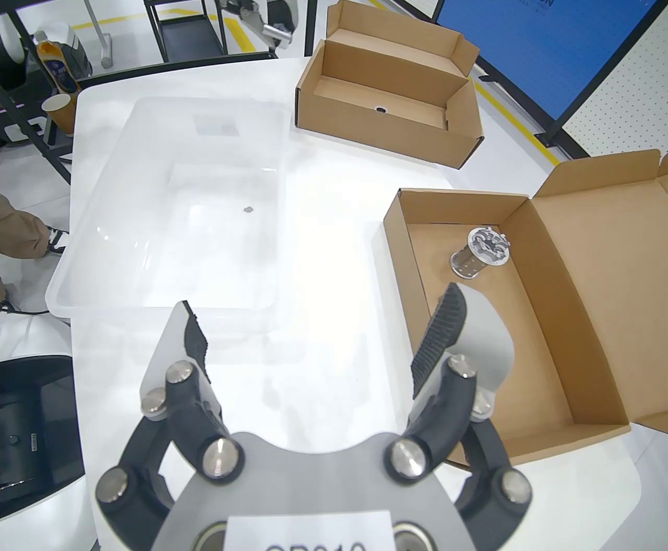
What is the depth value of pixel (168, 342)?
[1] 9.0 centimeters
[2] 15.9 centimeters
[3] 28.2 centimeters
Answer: [1]
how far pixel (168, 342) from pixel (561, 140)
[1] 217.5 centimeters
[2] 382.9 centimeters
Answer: [1]
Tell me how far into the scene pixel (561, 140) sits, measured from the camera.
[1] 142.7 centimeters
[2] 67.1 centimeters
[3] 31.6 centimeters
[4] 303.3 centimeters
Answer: [1]
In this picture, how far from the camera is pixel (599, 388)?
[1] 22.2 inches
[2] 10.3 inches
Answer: [2]
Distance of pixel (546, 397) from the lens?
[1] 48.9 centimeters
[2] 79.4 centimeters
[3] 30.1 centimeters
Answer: [3]
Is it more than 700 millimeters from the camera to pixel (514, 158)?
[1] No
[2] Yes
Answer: [2]
